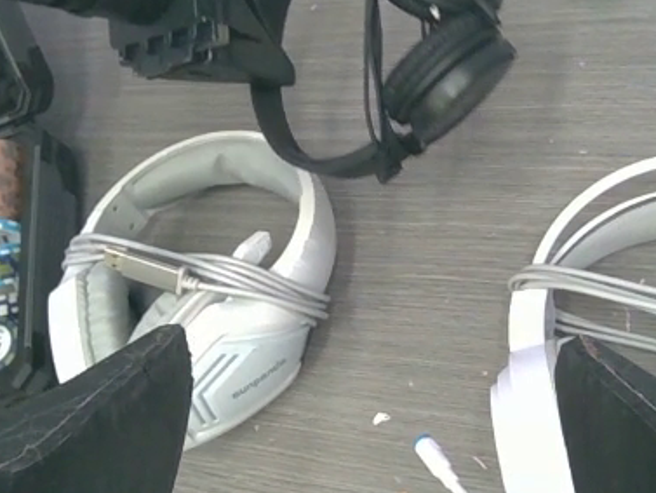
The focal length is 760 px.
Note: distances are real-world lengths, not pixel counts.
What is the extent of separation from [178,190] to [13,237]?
4.81 inches

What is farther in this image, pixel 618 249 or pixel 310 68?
pixel 310 68

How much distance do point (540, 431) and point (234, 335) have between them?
0.18m

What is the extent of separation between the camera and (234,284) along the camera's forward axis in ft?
1.37

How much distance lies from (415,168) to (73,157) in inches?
11.12

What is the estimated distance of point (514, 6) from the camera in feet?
1.70

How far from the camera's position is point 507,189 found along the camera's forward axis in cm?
47.0

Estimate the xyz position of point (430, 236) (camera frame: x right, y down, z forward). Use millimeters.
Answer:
(66, -7, 480)

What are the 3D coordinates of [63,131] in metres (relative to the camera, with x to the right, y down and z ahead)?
(-0.220, -0.096, 0.649)

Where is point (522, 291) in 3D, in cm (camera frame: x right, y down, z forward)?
(10.3, 2.4, 38.9)

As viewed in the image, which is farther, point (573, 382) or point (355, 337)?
point (355, 337)

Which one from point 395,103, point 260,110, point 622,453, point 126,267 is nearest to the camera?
point 622,453

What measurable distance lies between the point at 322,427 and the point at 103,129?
12.67 inches

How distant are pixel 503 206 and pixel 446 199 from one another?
0.04 meters

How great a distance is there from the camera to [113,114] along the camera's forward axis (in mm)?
634

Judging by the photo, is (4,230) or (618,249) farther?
(4,230)

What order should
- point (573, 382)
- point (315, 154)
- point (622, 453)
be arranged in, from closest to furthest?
point (622, 453)
point (573, 382)
point (315, 154)

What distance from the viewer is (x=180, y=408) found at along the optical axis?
0.15 meters

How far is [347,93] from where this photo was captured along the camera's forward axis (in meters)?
0.55

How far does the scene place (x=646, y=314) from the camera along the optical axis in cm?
40.8

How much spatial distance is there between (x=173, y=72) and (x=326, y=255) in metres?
0.14

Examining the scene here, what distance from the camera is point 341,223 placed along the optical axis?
20.07 inches

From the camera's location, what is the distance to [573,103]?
473 mm
